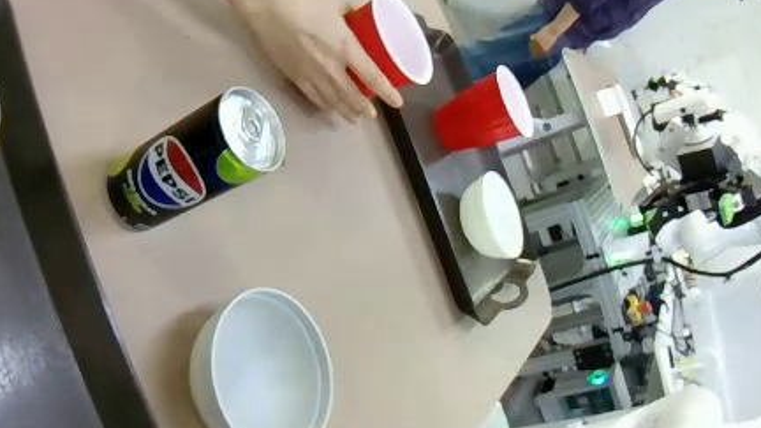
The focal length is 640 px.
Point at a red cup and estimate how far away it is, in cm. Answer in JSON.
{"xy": [490, 111], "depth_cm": 78.1}
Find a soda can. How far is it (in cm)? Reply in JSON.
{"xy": [228, 143], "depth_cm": 32.2}
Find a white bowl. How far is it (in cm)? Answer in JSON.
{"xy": [258, 358], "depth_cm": 45.5}
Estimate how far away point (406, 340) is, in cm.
66.9
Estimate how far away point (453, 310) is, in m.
0.776
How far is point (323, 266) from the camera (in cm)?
58.3
